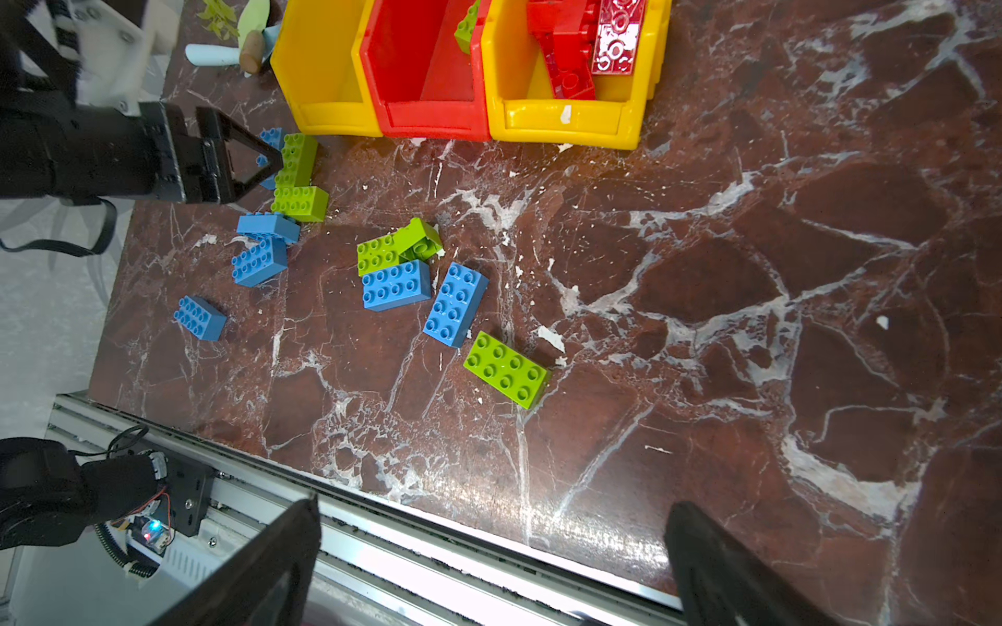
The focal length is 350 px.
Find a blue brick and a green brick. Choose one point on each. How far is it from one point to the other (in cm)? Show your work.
Blue brick: pixel (464, 285), depth ≈ 30.3 cm
Green brick: pixel (502, 368), depth ≈ 27.8 cm
Gap across the image ≈ 7.1 cm
Depth gap = 30.3 - 27.8 = 2.5 cm
Distance = √(gap across the image² + depth gap²) = √(7.1² + 2.5²) = 7.5 cm
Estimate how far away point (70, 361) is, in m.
0.58
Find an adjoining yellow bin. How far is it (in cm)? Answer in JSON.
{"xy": [526, 116], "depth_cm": 28.1}
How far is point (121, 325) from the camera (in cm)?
53.4
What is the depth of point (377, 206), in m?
0.38
